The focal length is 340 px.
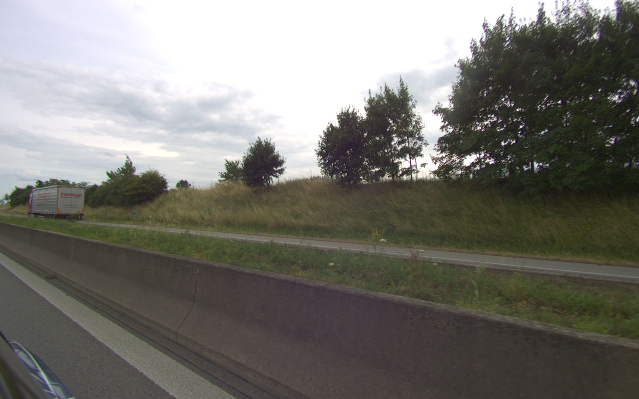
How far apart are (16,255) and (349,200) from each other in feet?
67.6

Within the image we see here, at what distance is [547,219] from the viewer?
17.3 metres

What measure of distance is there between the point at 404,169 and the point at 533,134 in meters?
8.69

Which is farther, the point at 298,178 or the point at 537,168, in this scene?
the point at 298,178

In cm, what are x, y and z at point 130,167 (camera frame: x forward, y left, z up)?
(5810, 3222, 528)

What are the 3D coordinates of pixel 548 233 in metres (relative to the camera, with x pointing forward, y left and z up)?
(16.02, -10.49, -1.53)

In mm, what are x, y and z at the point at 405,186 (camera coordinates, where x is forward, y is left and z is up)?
(26691, -6616, 994)

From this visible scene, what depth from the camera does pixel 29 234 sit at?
10046mm

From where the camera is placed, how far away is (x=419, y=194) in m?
24.2

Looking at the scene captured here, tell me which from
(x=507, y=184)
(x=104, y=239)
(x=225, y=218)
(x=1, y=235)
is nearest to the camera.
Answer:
(x=104, y=239)

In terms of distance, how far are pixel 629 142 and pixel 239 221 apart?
26.7 metres

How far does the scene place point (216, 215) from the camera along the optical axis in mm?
35230

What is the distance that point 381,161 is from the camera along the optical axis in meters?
24.2

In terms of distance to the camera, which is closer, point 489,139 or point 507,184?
point 489,139

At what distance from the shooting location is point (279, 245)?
16.1 m

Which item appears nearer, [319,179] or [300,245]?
[300,245]

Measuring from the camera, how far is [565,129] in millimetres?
16726

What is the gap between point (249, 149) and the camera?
35.1m

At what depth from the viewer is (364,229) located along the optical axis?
22138mm

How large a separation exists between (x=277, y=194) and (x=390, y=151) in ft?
43.1

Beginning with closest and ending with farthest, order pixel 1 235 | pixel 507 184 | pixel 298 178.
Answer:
pixel 1 235
pixel 507 184
pixel 298 178

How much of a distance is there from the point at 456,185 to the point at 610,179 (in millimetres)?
8909

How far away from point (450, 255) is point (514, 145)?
9.97m
